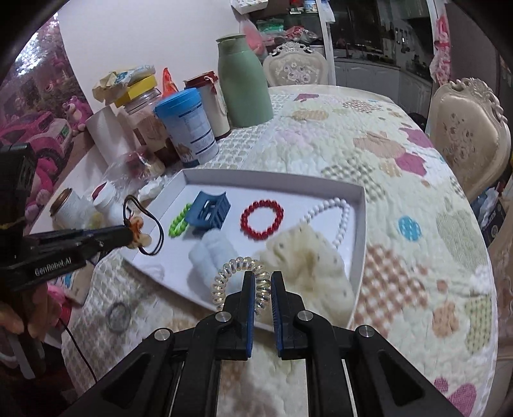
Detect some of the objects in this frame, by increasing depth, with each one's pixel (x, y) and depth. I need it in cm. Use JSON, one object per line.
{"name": "white bead bracelet", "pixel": [262, 277], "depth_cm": 13.0}
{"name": "cream fabric scrunchie", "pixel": [311, 268], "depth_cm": 19.0}
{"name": "white shallow box", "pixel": [172, 268], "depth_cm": 26.7}
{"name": "white bead bracelet", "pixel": [336, 202], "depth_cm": 27.1}
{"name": "red bead bracelet", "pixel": [278, 210], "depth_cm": 28.2}
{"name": "green bead bracelet", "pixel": [179, 225], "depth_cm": 31.3}
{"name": "blue plastic canister", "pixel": [183, 115], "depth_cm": 33.6}
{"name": "green thermos jug", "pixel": [243, 80], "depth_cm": 40.7}
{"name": "ornate cream chair", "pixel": [291, 63], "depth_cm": 105.0}

